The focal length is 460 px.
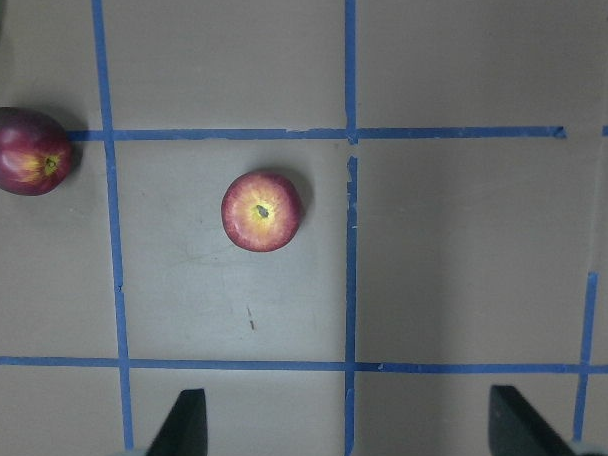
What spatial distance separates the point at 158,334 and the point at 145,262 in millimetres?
79

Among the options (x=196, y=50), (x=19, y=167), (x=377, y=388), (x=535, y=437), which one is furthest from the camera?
(x=377, y=388)

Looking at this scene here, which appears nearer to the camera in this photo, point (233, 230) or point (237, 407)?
point (233, 230)

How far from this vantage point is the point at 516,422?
0.13m

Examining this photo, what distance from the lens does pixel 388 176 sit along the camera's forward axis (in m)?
0.47

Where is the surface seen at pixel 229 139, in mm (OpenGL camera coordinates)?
(-75, 90, -469)

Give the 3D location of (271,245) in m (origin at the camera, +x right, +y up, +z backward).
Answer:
(-0.031, -0.017, -0.440)

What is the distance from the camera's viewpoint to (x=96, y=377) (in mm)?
509

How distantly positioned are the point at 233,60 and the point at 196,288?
235 mm

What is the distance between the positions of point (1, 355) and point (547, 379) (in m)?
0.59

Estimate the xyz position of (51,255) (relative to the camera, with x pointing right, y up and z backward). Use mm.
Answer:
(-266, -29, -491)

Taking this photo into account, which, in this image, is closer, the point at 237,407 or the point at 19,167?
the point at 19,167

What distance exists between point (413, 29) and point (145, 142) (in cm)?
28.9

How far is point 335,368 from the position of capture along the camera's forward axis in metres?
0.50

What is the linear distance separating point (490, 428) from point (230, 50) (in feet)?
1.36

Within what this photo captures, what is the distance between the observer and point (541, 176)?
460 millimetres

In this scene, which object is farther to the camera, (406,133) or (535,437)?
(406,133)

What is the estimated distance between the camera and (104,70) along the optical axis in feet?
1.53

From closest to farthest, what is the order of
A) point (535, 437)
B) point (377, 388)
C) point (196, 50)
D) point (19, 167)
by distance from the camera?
point (535, 437)
point (19, 167)
point (196, 50)
point (377, 388)

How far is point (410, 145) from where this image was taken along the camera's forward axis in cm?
46.1

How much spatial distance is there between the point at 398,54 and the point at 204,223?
257mm

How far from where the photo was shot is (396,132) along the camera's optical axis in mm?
461

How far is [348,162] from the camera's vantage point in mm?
467
